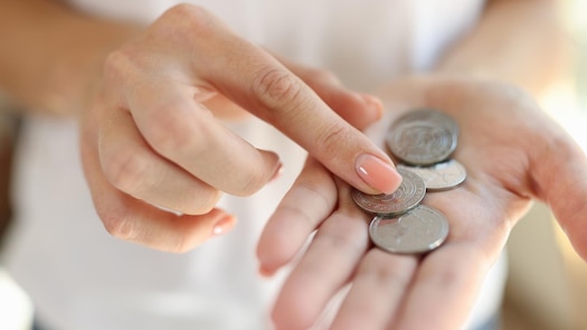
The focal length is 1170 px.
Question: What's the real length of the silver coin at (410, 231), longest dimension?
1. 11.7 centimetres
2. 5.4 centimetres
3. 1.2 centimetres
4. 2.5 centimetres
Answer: 4. 2.5 centimetres

